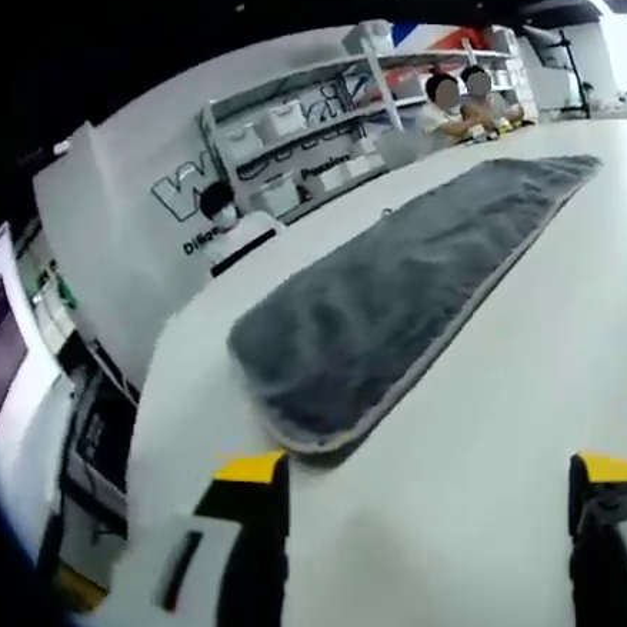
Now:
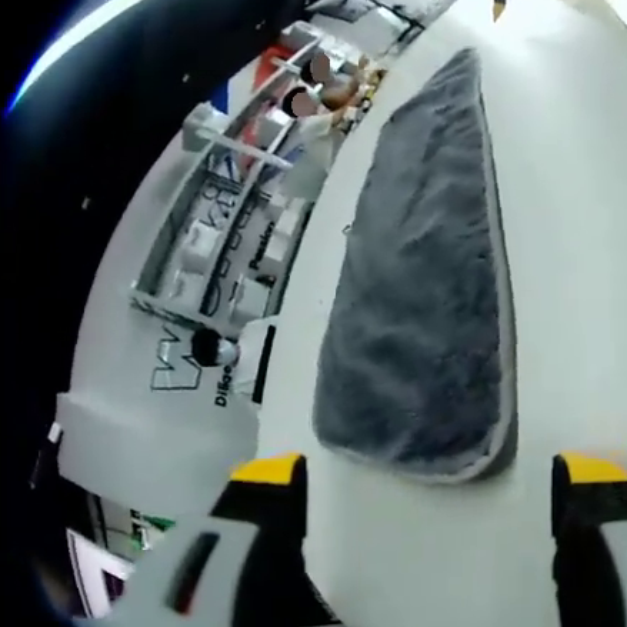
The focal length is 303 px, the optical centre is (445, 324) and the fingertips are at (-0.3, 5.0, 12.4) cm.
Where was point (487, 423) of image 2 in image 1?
[341, 426]
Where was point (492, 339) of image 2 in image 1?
[396, 372]
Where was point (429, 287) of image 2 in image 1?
[392, 301]
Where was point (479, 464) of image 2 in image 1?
[310, 448]
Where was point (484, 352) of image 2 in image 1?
[384, 377]
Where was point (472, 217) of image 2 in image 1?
[467, 279]
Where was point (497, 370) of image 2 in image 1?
[380, 396]
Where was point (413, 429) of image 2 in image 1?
[292, 387]
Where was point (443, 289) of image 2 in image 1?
[400, 310]
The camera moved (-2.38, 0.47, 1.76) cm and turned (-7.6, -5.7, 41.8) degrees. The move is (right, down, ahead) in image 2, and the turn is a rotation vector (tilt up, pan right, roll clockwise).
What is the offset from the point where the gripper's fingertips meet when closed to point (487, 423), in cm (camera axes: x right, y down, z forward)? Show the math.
Same point in image 1: (341, 426)
Lens distortion: too large to triangulate
Estimated depth: about 17.6 cm
Right of the camera: about 2.6 cm
Down from the camera: about 6.0 cm
From the fingertips = (right, down, depth) - fingertips = (2.6, 6.0, 17.6) - (-0.3, 5.0, 12.4) = (2.9, 1.0, 5.2) cm
Between the fingers? no
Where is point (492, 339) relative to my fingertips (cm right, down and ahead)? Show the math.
Same point in image 1: (396, 372)
Lens distortion: small
Without the rotation = (396, 372) rotated by (7.6, 5.7, -41.8) degrees = (454, 344)
Disparity in x = 454 - 492 = -38 px
Pixels from centre = 454 - 445 = 9 px
Depth = (focal length * move right - pixels from centre * move ahead) / disparity = (303 * (-2.38) - 9 * 1.76) / (-38) = (-721.14 - 15.84) / (-38) = -736.98 / (-38) = 19.4 cm
Right of the camera = (x - centre x) * depth / focal length = (492 - 445) * 19.4 / 303 = 3.0 cm
Down from the camera = (y - centre y) * depth / focal length = (339 - 324) * 19.4 / 303 = 1.0 cm
From the fingertips = (right, down, depth) - fingertips = (3.0, 1.0, 19.4) - (-0.3, 5.0, 12.4) = (3.3, -4.0, 7.0) cm
Between the fingers? no
